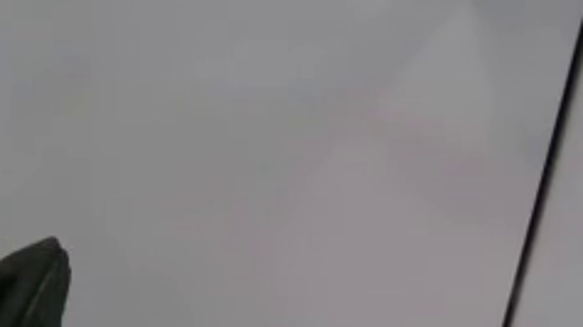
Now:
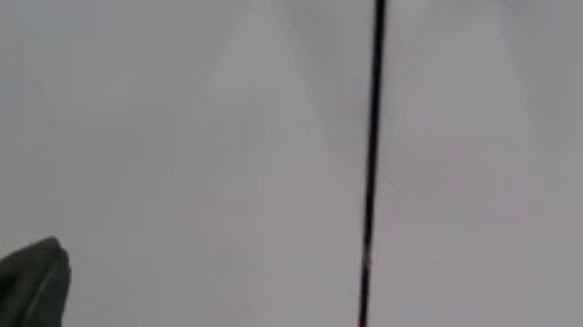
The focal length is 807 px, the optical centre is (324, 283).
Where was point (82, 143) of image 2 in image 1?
[249, 150]
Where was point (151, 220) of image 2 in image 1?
[304, 230]
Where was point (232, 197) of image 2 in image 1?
[392, 213]
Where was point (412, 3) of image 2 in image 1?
out of view
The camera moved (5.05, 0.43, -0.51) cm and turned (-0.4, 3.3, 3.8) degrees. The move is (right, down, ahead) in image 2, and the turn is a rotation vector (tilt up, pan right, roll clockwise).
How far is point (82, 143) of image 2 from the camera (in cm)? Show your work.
Match in image 1: (249, 150)
Lens distortion: small
With the camera's turn undone = (249, 150) rotated by (0.4, -3.3, -3.8) degrees = (193, 150)
Disparity in x = 193 - 82 = 111 px
Pixels from centre = 193 - 324 = -131 px
Depth = (focal length * move right - pixels from centre * move ahead) / disparity = (807 * 5.05 - (-131) * (-0.51)) / 111 = (4075.35 - 66.81) / 111 = 4008.54 / 111 = 36.1 cm
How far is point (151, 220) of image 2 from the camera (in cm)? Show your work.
Match in image 1: (304, 230)
Lens distortion: small
With the camera's turn undone = (304, 230) rotated by (0.4, -3.3, -3.8) degrees = (254, 227)
Disparity in x = 254 - 151 = 103 px
Pixels from centre = 254 - 324 = -70 px
Depth = (focal length * move right - pixels from centre * move ahead) / disparity = (807 * 5.05 - (-70) * (-0.51)) / 103 = (4075.35 - 35.7) / 103 = 4039.65 / 103 = 39.2 cm
